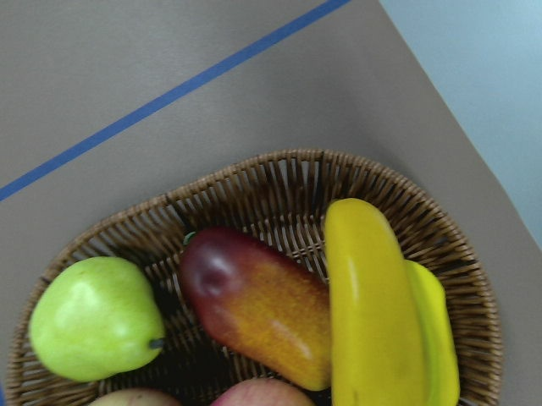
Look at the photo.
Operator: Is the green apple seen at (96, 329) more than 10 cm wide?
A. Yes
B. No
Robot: B
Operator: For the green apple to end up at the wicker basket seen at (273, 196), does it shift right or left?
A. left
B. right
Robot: B
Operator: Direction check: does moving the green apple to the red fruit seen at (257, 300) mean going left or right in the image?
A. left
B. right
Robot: B
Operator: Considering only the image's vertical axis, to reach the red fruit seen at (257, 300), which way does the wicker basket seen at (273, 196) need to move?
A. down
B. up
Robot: A
